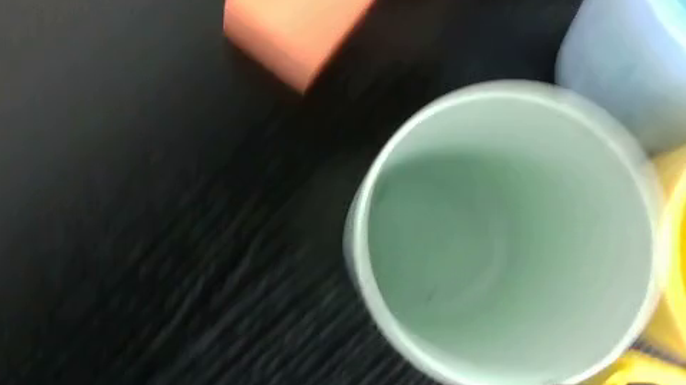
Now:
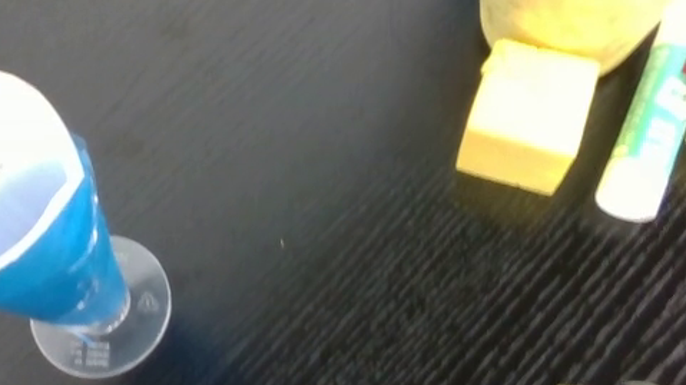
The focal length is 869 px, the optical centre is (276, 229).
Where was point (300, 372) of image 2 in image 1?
out of view
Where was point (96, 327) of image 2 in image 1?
out of view
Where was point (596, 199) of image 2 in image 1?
out of view
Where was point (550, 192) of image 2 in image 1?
out of view
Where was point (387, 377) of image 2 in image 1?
out of view
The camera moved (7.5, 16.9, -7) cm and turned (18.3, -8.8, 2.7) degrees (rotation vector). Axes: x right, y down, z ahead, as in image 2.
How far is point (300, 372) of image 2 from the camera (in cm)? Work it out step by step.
In image 1: out of view, so can't triangulate
Estimated depth ≈ 30.8 cm
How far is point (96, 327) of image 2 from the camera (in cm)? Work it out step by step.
In image 1: out of view, so can't triangulate
Estimated depth ≈ 30.1 cm
